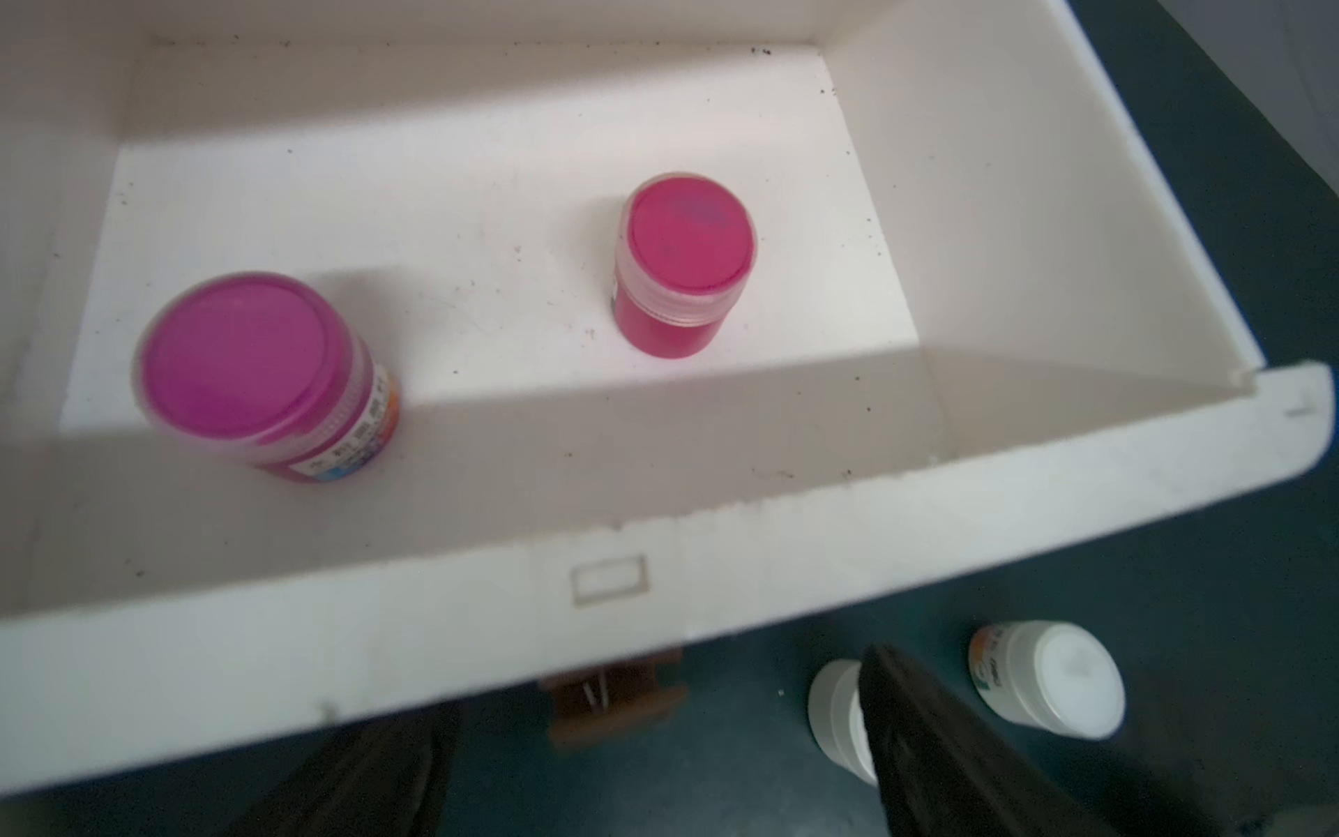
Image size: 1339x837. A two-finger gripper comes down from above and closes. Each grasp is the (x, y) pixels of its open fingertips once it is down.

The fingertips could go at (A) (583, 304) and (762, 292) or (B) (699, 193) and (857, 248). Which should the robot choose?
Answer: A

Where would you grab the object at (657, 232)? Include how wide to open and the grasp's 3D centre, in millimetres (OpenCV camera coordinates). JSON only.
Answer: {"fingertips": [[588, 254], [760, 314]], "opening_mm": 64, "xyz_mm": [4, -41, 166]}

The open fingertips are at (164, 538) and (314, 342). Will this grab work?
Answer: No

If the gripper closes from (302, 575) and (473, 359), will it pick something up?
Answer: No

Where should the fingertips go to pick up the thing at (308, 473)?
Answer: [[230, 499], [375, 298]]

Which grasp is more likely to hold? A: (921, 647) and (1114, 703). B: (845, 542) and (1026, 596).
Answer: A

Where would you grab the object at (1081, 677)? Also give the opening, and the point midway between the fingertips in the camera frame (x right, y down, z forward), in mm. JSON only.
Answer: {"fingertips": [[1005, 591], [1032, 764]], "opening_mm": 55, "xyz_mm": [136, 95, 179]}

